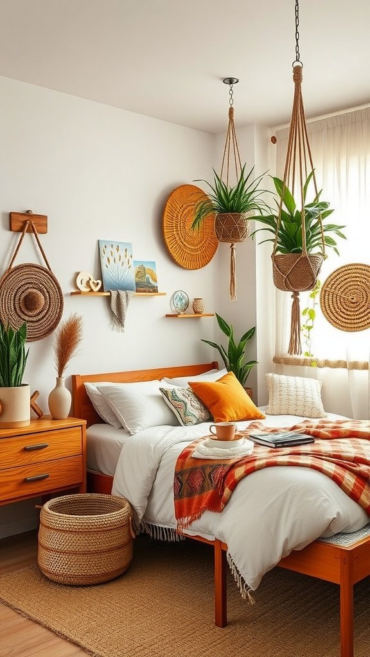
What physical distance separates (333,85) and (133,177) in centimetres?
151

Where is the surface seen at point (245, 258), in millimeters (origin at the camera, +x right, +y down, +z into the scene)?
(482, -560, 5078)

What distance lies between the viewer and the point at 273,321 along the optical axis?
5.13 m

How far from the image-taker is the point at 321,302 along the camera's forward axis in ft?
15.5

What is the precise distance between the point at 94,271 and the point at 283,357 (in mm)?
1666

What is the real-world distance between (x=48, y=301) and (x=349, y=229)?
221cm

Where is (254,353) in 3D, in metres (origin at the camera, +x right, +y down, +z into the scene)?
(0.55, 0.20, 5.00)

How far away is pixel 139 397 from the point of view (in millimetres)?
4004

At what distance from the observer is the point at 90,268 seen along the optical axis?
4.34 metres

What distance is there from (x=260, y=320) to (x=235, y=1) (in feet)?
8.38

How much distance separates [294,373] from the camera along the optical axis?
195 inches

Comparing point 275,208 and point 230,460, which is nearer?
point 230,460

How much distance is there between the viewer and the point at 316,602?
9.68ft

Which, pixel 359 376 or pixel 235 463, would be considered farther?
pixel 359 376

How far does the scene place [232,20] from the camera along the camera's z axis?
3.19 metres

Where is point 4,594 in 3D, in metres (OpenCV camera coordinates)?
(-0.87, 1.29, 3.06)

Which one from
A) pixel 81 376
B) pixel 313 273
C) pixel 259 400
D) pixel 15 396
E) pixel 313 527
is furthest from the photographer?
pixel 259 400

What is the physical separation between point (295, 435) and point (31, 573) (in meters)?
1.57

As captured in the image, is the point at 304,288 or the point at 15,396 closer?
the point at 304,288

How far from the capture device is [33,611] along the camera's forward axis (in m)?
2.88

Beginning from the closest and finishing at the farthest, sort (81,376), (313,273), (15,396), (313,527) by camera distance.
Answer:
(313,527), (313,273), (15,396), (81,376)

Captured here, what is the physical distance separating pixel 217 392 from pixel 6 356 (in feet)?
4.56

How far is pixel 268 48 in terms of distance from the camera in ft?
11.6
